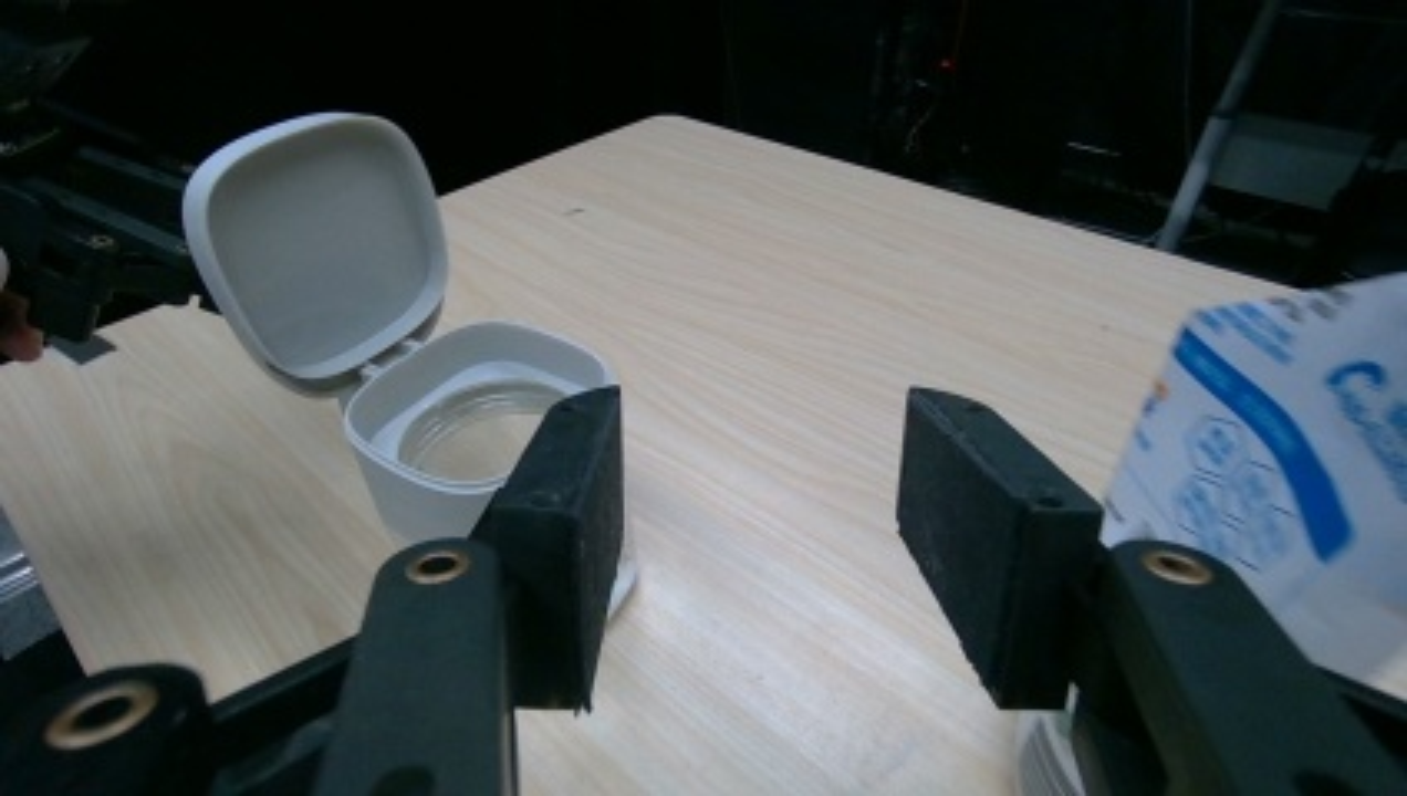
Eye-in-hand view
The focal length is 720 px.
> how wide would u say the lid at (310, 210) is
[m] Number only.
0.077
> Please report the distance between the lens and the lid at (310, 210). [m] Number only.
0.214
